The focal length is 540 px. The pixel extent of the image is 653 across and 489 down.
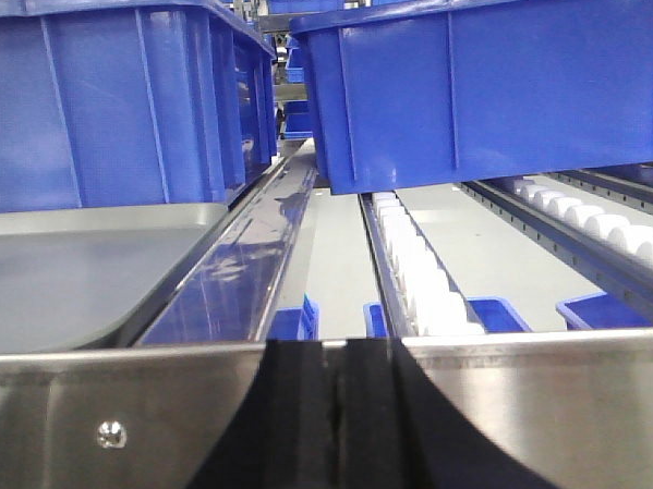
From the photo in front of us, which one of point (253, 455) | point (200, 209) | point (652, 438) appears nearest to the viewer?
point (253, 455)

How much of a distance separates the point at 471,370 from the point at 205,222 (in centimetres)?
29.2

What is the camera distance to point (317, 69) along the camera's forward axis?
20.12 inches

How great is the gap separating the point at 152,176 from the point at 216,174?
0.05 meters

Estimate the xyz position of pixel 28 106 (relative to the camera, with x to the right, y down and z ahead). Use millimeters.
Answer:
(-215, -100, 390)

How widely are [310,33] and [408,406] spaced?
1.551 ft

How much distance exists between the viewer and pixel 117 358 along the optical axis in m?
0.16

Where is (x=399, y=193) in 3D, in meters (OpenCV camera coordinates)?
(0.097, -0.068, 0.712)

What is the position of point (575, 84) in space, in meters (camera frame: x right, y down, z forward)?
(0.233, -0.151, 0.506)

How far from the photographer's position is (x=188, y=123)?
395 millimetres

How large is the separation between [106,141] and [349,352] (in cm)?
35.2

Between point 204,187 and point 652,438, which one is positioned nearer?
point 652,438

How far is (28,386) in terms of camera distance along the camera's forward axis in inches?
6.44

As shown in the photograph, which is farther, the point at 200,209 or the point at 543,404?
the point at 200,209

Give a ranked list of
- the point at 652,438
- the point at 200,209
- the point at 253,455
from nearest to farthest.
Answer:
the point at 253,455, the point at 652,438, the point at 200,209

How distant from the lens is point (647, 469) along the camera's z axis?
15.2 centimetres

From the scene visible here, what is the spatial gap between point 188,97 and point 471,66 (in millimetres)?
267

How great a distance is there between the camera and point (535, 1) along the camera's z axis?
475 mm

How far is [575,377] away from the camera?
0.504ft

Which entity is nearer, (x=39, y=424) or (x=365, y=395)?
(x=365, y=395)

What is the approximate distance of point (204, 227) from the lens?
15.82 inches

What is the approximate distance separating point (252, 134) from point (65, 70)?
33.0 cm

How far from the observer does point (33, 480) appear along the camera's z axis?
159mm
